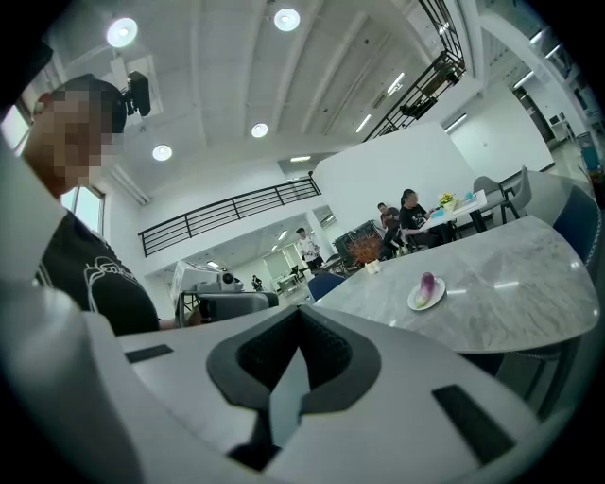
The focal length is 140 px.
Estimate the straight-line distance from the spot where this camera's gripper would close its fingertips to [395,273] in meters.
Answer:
0.823

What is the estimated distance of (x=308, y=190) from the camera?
217.59 inches

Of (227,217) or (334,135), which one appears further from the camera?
(334,135)

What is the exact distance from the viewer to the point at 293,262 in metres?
7.673

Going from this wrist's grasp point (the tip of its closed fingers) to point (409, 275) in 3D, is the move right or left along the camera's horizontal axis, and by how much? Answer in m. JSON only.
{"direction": "right", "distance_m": 0.545}

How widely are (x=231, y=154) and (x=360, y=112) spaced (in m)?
6.608

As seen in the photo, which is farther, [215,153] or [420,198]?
[215,153]

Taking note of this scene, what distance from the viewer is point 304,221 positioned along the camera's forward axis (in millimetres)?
5818

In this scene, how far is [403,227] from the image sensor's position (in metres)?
1.824

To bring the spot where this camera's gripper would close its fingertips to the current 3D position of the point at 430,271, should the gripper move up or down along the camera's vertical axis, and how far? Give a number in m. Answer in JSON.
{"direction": "down", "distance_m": 0.094}

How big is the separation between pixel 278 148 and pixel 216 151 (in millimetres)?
2576

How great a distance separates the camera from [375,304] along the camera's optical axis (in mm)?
541

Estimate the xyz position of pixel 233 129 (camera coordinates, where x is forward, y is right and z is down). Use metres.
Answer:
(4.410, -2.557, -4.176)

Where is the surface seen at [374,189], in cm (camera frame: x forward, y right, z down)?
(344.1, 196.6, -130.8)

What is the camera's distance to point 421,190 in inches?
95.57

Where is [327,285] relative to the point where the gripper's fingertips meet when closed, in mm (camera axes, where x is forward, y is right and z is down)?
(1229, 267, 395)

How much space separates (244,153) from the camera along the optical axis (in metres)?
4.985

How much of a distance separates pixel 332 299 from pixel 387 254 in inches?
115.84

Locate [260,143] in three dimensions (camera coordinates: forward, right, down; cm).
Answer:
(531.9, -171.4, -407.5)

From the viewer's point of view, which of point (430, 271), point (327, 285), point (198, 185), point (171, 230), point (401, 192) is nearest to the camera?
point (430, 271)

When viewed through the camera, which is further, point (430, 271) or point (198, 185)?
point (198, 185)

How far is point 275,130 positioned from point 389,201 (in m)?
5.554

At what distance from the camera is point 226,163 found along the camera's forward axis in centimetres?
466.5

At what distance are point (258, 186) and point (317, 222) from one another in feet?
8.092

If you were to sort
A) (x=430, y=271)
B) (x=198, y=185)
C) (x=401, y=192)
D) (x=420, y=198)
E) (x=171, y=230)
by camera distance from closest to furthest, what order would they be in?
(x=430, y=271) → (x=420, y=198) → (x=401, y=192) → (x=171, y=230) → (x=198, y=185)

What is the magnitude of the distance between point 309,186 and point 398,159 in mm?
3530

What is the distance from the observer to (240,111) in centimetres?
377.5
